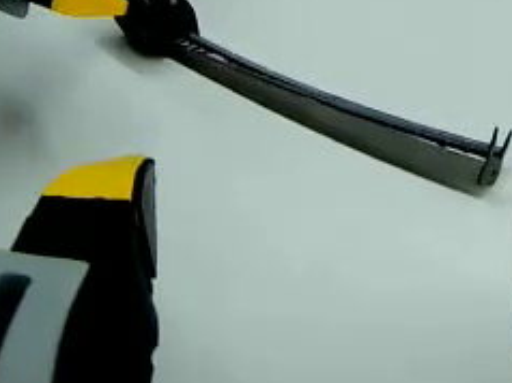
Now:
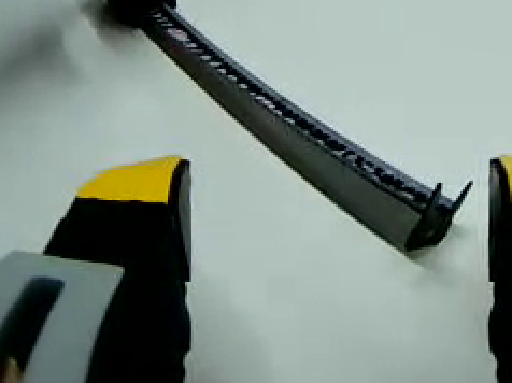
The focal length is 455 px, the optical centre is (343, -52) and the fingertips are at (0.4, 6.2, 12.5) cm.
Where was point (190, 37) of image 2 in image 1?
[227, 59]
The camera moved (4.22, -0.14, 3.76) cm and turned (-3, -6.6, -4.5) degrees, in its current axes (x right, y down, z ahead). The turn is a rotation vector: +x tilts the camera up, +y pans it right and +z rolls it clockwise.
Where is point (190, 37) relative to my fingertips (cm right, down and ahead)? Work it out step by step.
Same point in image 1: (227, 59)
Lens distortion: small
Corrected for the turn = (227, 59) rotated by (3, 6.6, 4.5) degrees = (275, 25)
Disparity in x = 275 - 190 = 85 px
Pixels from centre = 275 - 343 = -68 px
Depth = (focal length * move right - pixels from centre * move ahead) / disparity = (455 * 4.22 - (-68) * 3.76) / 85 = (1920.1 - (-255.68)) / 85 = 2175.78 / 85 = 25.6 cm
Right of the camera ≈ -9.1 cm
Down from the camera ≈ 5.3 cm
From the fingertips = (right, down, depth) - fingertips = (-9.1, 5.3, 25.6) - (0.4, 6.2, 12.5) = (-9.5, -0.9, 13.1) cm
Between the fingers? no
